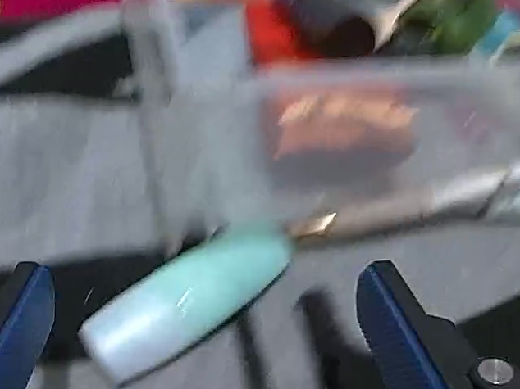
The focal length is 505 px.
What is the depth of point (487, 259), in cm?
17.8
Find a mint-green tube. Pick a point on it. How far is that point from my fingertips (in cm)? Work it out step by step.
Where the fingertips would meet: at (206, 269), depth ≈ 13.1 cm
Mint-green tube: at (187, 303), depth ≈ 14.4 cm
Forward = object depth − fingertip depth = 14.4 − 13.1 = 1.3 cm
Right of the fingertips ≈ -0.6 cm
Down from the fingertips ≈ 1.4 cm
Straight-line distance = √(forward² + right² + down²) = √(1.3² + (-0.6)² + 1.4²) = 2.0 cm
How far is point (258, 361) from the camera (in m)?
0.146
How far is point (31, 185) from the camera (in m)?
0.180
